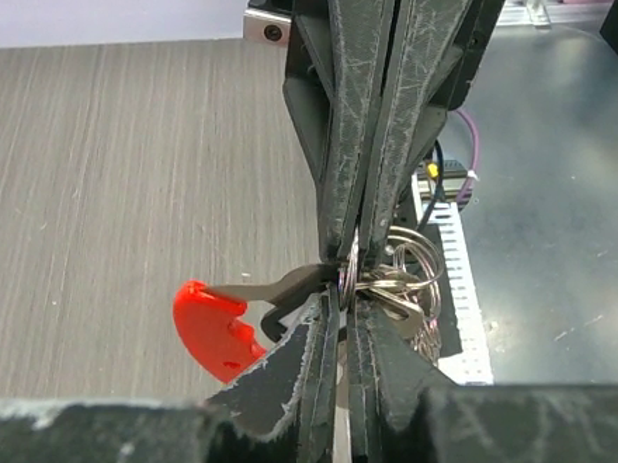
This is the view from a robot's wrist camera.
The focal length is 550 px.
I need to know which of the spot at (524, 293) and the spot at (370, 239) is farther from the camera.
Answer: the spot at (524, 293)
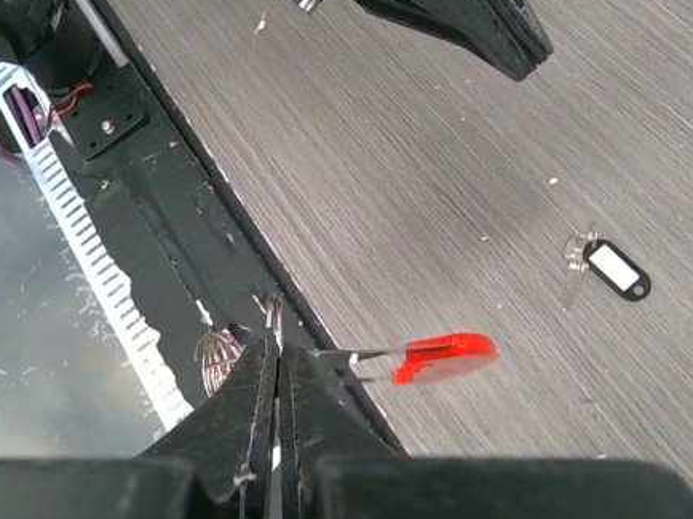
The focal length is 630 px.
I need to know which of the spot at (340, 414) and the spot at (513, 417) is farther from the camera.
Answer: the spot at (513, 417)
